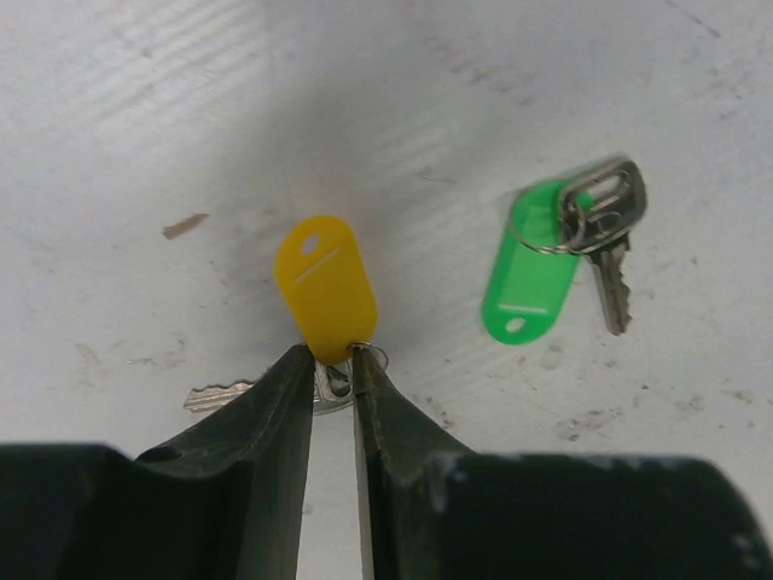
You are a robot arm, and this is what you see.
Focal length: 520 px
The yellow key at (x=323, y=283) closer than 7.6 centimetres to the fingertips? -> Yes.
